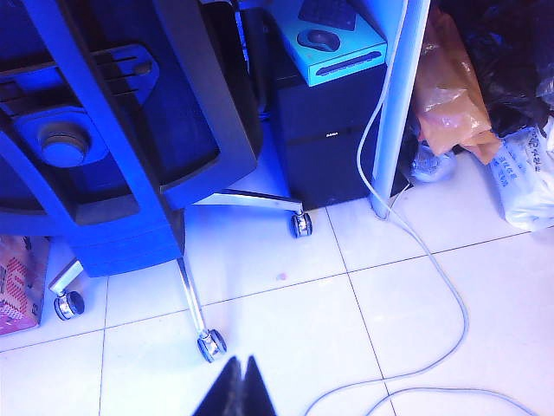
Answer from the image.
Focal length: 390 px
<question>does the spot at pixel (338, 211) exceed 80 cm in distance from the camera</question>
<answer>yes</answer>
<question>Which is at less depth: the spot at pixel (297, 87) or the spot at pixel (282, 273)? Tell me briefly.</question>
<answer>The spot at pixel (297, 87), it seems.</answer>
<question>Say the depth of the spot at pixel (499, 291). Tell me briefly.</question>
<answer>Maybe 92.2 cm.</answer>
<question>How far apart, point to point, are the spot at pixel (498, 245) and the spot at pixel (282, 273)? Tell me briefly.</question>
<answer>The distance is about 54.4 cm.</answer>
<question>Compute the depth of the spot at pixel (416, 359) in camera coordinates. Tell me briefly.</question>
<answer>About 85.6 cm from the camera.</answer>
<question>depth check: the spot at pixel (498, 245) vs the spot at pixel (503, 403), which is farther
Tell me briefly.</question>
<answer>I'd go with the spot at pixel (498, 245).</answer>
